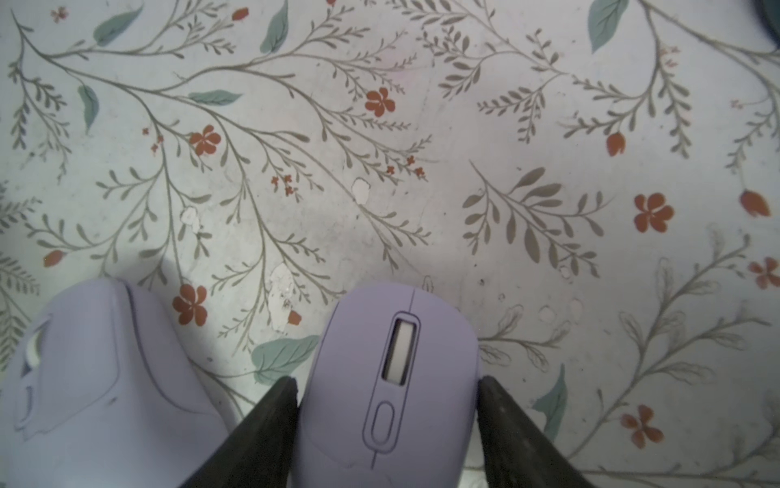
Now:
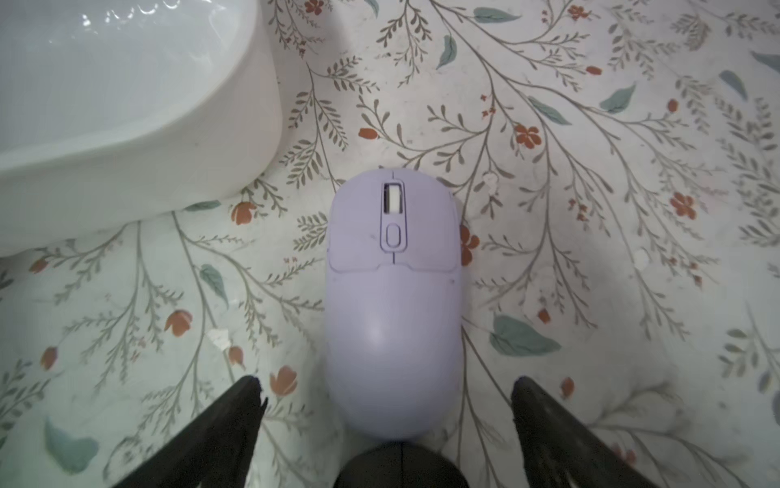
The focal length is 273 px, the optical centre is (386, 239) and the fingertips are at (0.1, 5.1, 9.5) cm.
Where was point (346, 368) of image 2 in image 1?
out of view
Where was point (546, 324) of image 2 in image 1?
[299, 324]
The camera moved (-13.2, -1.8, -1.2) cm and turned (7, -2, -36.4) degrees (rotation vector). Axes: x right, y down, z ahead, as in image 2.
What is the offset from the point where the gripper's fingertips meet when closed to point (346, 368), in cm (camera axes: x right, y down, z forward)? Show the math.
Same point in image 1: out of view, so can't triangulate
Depth ≈ 10.2 cm
Right of the camera ≈ -1.5 cm
Down from the camera ≈ 4.5 cm
From the fingertips = (right, down, depth) − fingertips = (-1.5, 4.5, 10.2) − (0.1, 5.1, 9.5) = (-1.6, -0.6, 0.7) cm
If I closed now, would that point be between the fingertips? maybe
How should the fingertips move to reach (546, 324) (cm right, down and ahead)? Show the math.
Same point in image 1: (299, 324)
Lens distortion: small
Corrected for the turn = (299, 324) rotated by (-7, 2, 36.4) degrees = (262, 290)
Disparity in x = 262 − 546 = -284 px
Pixels from centre = 262 − 386 = -124 px
Depth = (focal length × move right − pixels from centre × move ahead) / disparity = (273 × (-13.2) − (-124) × (-1.2)) / (-284) = (-3603.6 − 148.8) / (-284) = -3752.4 / (-284) = 13.2 cm
Right of the camera ≈ 7.8 cm
Down from the camera ≈ 3.8 cm
From the fingertips = (right, down, depth) − fingertips = (7.8, 3.8, 13.2) − (0.1, 5.1, 9.5) = (7.7, -1.3, 3.7) cm
If I closed now, would that point be between the fingertips? no
